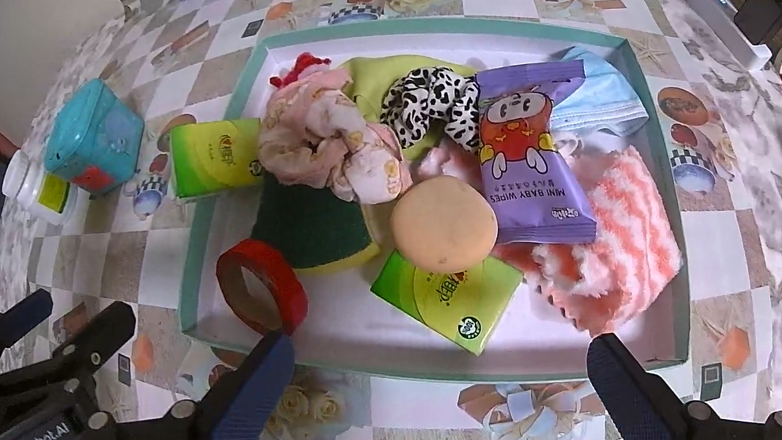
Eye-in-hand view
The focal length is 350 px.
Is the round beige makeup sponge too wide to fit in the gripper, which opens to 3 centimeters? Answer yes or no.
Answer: yes
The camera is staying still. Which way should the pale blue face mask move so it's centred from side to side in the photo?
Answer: left
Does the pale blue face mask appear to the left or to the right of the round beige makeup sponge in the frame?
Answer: right
